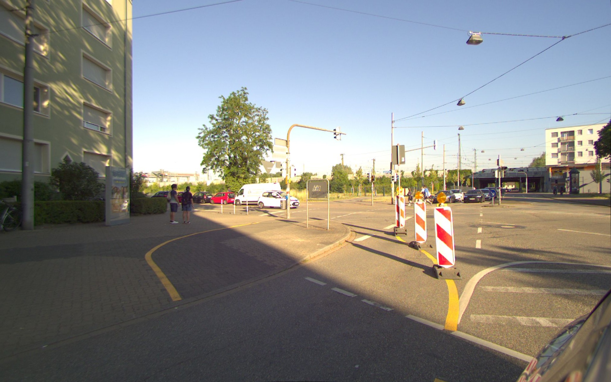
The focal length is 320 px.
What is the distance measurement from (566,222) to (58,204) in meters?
19.7

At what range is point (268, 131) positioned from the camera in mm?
45962

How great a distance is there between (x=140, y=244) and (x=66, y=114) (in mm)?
14013

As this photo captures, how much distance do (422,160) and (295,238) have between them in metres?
47.1

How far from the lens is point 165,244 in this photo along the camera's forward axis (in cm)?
836

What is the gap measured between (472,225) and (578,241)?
12.3ft

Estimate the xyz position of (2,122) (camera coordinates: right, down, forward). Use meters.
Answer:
(-13.20, -2.78, 13.94)

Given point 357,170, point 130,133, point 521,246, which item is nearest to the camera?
point 521,246

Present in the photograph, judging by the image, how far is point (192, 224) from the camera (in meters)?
13.1

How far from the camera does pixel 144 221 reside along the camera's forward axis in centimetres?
1493

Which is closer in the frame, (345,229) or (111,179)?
(345,229)

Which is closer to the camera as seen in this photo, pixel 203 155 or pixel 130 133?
pixel 130 133

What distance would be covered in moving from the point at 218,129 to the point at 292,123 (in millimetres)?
29569

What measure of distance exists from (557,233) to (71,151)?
23.0 m

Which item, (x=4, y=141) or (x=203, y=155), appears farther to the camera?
(x=203, y=155)

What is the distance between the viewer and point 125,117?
2406cm

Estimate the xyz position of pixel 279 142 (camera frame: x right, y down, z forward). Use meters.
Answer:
(-1.20, -2.42, 17.63)

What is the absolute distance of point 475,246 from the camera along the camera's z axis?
8000 millimetres

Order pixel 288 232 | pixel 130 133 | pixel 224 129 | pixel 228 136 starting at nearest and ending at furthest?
1. pixel 288 232
2. pixel 130 133
3. pixel 228 136
4. pixel 224 129

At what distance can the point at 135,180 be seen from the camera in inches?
805

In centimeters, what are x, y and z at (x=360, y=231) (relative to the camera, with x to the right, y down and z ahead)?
(213, 152, 1137)

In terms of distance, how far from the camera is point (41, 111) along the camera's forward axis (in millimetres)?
16439

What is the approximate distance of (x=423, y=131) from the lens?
169 feet
